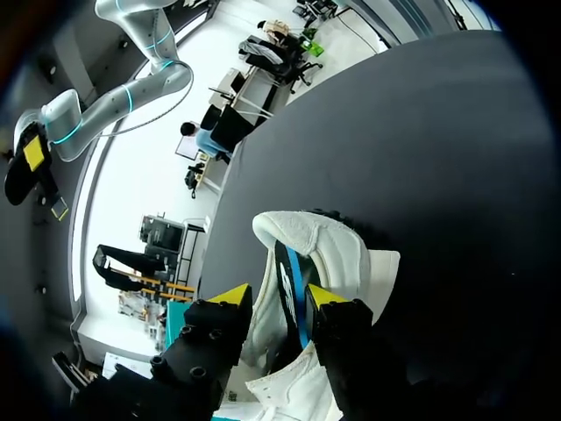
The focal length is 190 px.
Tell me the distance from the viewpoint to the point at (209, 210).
283 centimeters

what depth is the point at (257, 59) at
180 centimeters

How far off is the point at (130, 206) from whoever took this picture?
216 centimeters

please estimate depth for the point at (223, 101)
264 centimeters

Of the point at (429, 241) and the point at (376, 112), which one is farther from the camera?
The point at (376, 112)

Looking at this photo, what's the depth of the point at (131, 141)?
207 centimeters

